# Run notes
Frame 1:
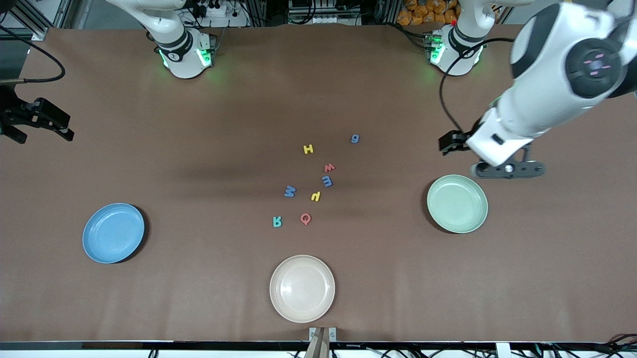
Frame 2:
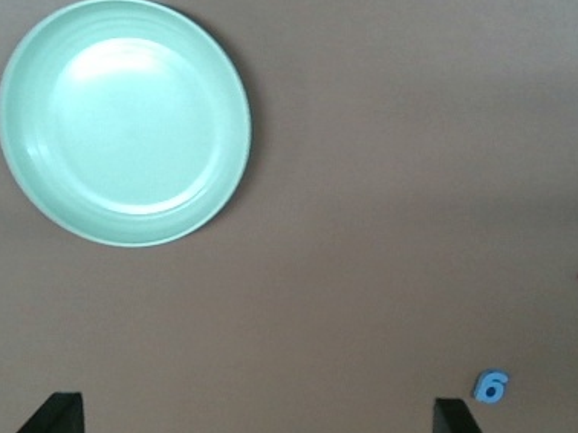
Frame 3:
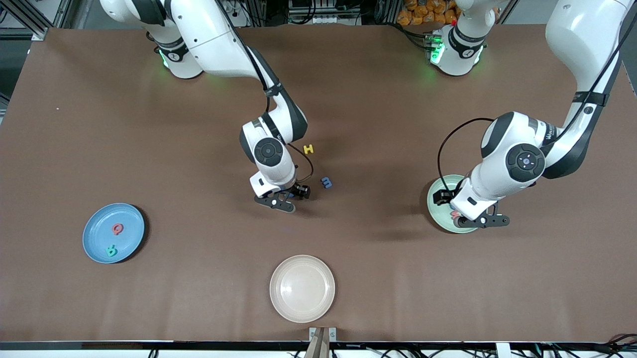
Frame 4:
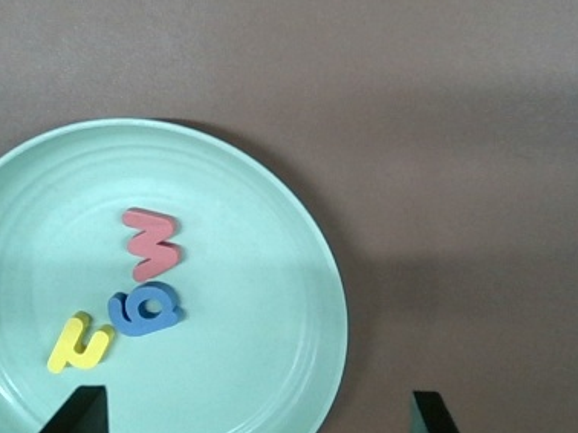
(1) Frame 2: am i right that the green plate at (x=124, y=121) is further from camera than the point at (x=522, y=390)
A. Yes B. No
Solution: B.
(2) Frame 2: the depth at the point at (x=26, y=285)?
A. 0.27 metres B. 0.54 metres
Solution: B.
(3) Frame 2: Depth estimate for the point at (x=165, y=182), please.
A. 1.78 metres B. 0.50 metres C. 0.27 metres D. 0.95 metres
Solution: B.
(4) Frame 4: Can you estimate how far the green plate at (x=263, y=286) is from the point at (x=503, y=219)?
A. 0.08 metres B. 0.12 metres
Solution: B.
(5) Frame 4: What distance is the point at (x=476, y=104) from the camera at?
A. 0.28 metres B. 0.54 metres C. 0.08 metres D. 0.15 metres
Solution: A.
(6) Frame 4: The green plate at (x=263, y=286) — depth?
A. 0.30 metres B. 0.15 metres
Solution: A.
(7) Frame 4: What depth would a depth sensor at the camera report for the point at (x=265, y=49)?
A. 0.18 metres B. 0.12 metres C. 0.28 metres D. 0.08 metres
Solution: C.
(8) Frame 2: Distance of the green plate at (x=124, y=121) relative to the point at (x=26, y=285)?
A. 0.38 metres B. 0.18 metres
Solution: B.
